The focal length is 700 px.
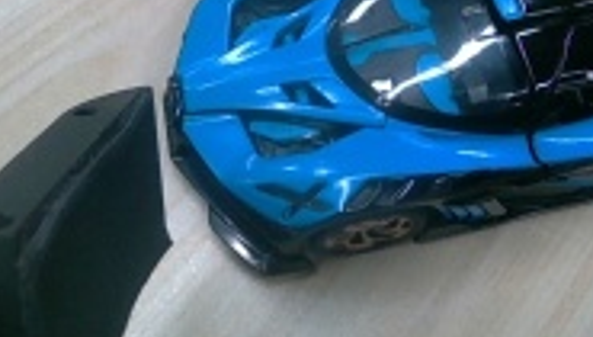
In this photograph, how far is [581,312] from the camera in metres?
0.136

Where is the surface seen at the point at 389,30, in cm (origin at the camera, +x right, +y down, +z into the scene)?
(1.8, -2.6, 13.0)

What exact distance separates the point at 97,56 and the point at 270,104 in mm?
49

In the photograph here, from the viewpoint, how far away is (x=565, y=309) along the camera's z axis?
0.136 m

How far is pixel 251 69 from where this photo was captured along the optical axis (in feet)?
0.429

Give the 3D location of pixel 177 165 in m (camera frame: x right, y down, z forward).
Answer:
(-0.023, -0.001, 0.140)

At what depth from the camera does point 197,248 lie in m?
0.138

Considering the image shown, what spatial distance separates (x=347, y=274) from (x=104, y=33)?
0.247ft

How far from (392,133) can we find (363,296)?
33 mm

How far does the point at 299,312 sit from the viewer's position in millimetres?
134

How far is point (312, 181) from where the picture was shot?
120 mm

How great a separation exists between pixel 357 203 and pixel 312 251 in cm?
1.8

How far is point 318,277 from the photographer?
5.38 inches

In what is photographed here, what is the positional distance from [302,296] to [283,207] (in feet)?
0.076

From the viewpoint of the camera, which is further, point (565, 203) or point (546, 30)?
point (565, 203)

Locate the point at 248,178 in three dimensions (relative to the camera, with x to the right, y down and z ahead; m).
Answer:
(-0.008, 0.001, 0.124)

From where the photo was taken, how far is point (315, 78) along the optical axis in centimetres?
12.8

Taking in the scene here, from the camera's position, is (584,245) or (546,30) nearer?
(546,30)

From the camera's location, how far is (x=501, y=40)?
12.3cm

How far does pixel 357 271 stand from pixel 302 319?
0.014 m
